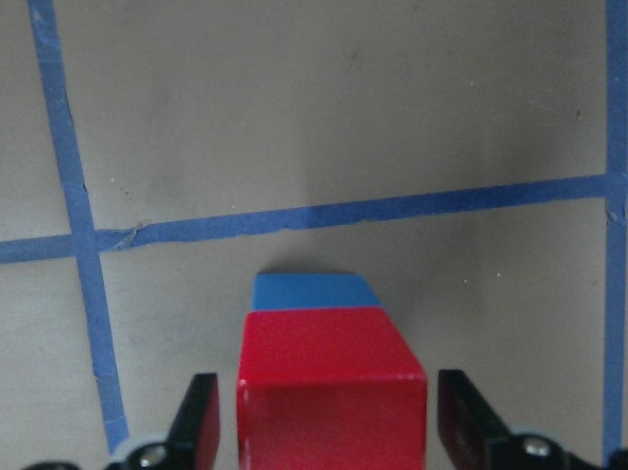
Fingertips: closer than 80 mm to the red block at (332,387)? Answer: yes
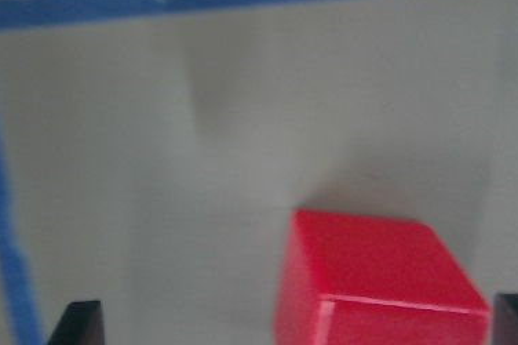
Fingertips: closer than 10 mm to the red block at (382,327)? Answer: no
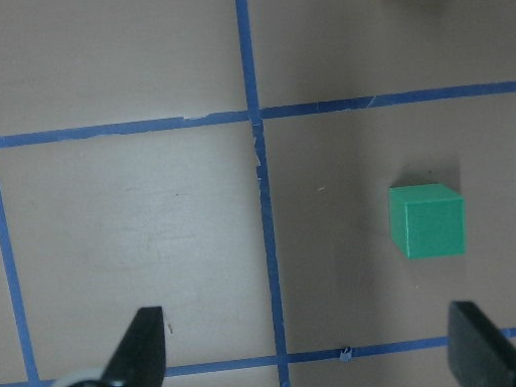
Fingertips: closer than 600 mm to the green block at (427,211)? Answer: yes
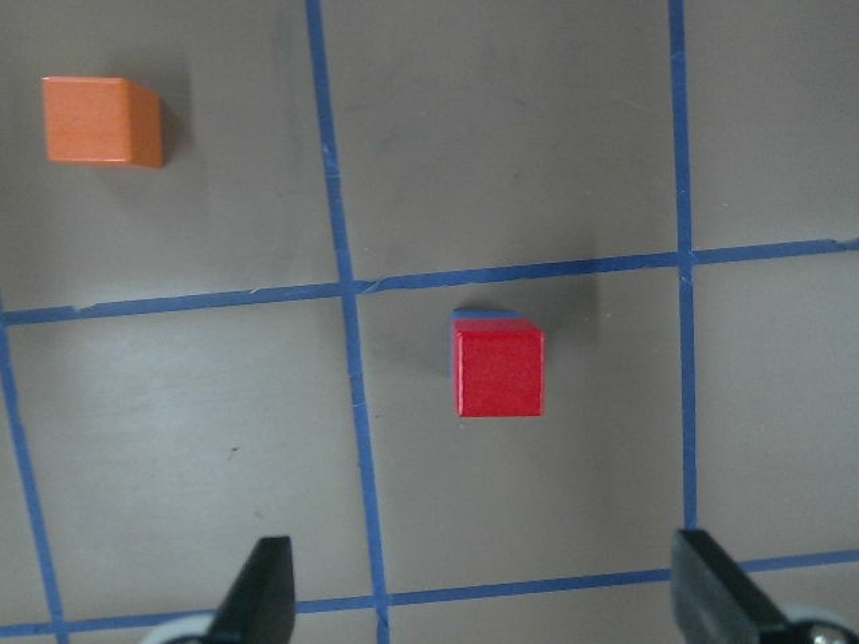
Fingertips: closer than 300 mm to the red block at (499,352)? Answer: yes
